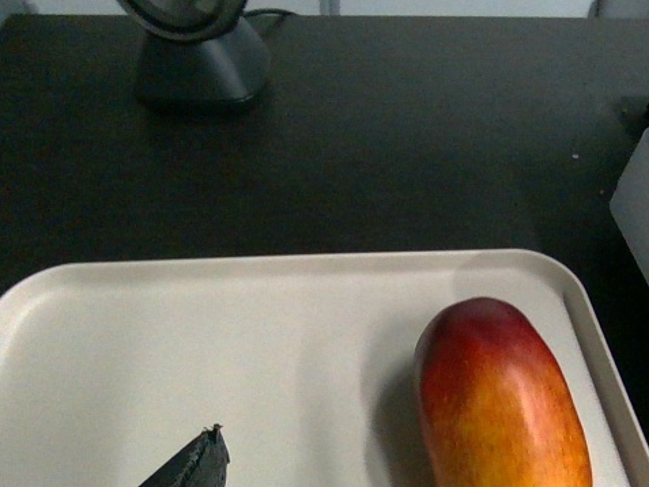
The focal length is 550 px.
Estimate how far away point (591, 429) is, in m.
0.250
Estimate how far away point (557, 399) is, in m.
0.199
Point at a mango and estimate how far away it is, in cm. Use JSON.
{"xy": [498, 419], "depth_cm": 19.0}
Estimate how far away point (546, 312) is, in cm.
28.9
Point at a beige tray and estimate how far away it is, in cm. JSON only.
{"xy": [100, 365], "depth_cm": 26.2}
